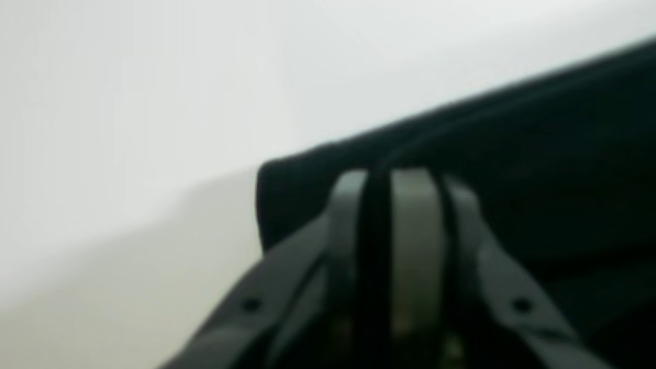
- pixel <592, 88> camera range: 13.5cm
- pixel <525, 220> range from camera: 13.8cm
- distance between pixel <510, 297> and pixel <273, 201>: 9.1cm
- distance between pixel <525, 220> and pixel <341, 48>: 6.5cm
- distant one of pixel <638, 100>, pixel <341, 48>: pixel <341, 48>
- pixel <532, 91> camera depth: 14.0cm
- depth reading for pixel <510, 297>: 8.5cm
- pixel <273, 201> distance from lens: 16.5cm
